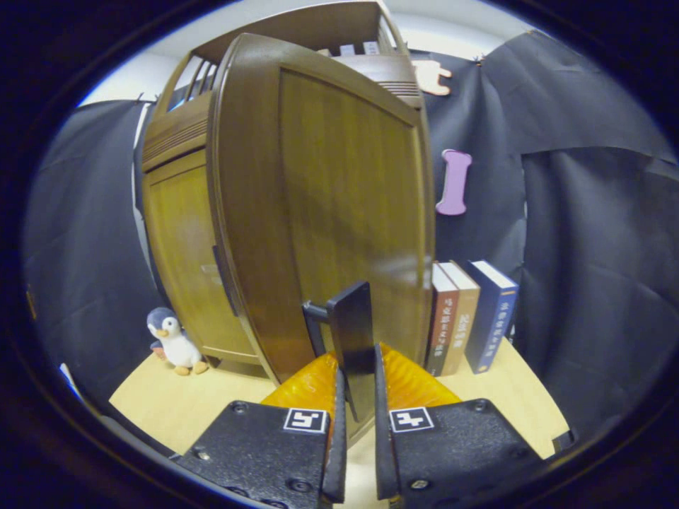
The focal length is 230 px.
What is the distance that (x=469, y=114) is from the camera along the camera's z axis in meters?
0.680

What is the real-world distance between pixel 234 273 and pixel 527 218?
1.087 m

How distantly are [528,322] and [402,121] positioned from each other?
1.071m

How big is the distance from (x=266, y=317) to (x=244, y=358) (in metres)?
0.453

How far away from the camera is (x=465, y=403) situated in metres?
0.056

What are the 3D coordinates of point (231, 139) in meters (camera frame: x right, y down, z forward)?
(-0.055, -0.064, 0.089)

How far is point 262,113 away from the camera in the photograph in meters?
0.097

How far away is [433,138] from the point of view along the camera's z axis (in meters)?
0.740

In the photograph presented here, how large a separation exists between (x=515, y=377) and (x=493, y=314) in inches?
9.30

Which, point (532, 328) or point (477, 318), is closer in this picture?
point (477, 318)

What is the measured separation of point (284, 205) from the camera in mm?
125

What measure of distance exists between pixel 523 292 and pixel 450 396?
1078 millimetres

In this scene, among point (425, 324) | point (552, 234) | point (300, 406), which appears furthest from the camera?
point (552, 234)

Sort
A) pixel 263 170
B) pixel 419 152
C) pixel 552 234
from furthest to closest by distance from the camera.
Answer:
pixel 552 234
pixel 419 152
pixel 263 170

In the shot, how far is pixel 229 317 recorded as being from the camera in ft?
1.370

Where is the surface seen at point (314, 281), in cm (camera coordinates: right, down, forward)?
(-1.7, 2.0, 14.9)

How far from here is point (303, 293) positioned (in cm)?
14.3

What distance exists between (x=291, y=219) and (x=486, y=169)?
0.972 m

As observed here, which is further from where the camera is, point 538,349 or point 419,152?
point 538,349

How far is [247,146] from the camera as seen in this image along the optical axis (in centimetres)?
9.7

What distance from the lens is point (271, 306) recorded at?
0.406 ft

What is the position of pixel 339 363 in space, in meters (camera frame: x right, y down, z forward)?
(-0.001, 0.064, 0.105)
